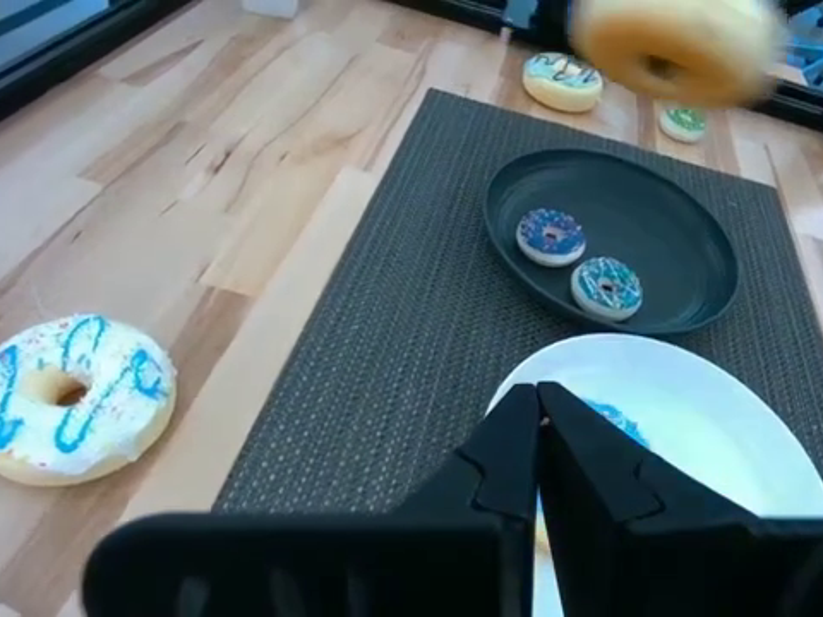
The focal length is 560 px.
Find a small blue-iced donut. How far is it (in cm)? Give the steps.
Pixel: (547, 232)
Edge pixels: (516, 238), (583, 238)
Size in the image = 583 - 516 = 67 px
Physical size: about 4.9 cm
Distance from the camera = focal length * physical size / size in the image = 560 * 4.9 / 67 = 41.0 cm
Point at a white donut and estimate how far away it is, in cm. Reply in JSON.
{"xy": [52, 439], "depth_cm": 22.9}
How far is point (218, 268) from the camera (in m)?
0.34
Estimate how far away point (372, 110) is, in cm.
49.3
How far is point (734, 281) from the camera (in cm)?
39.7
